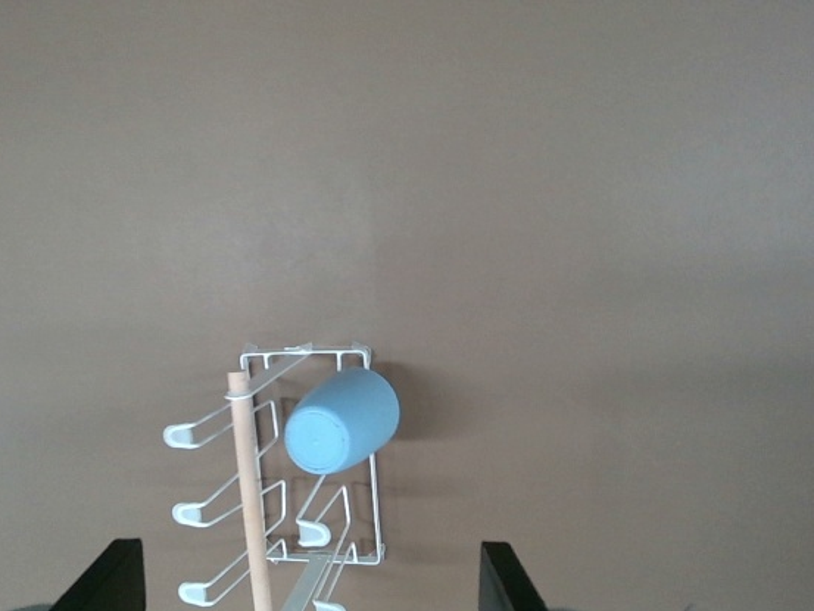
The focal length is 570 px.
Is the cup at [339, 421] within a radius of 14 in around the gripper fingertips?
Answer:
yes
